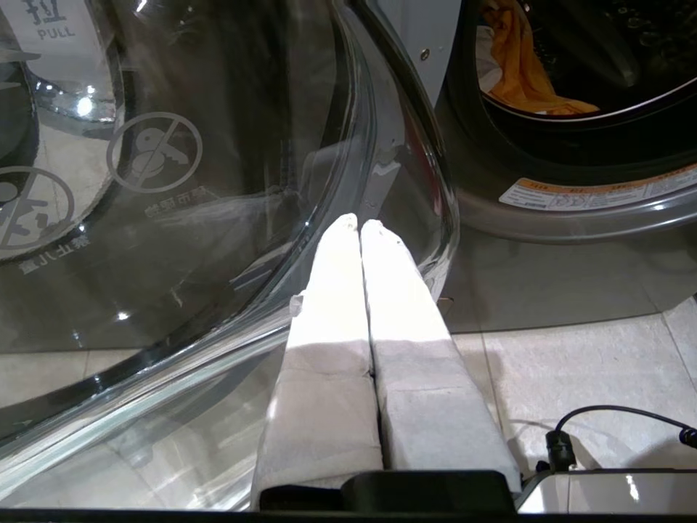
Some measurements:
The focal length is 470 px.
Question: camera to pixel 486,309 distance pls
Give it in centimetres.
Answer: 76.8 centimetres

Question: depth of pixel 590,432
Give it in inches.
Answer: 31.6 inches

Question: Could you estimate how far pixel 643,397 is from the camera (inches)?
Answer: 32.7 inches

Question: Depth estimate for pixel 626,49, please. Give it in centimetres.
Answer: 58.6 centimetres

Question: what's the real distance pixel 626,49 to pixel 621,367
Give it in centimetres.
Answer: 53.2 centimetres

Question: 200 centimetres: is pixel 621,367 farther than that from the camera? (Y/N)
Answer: N

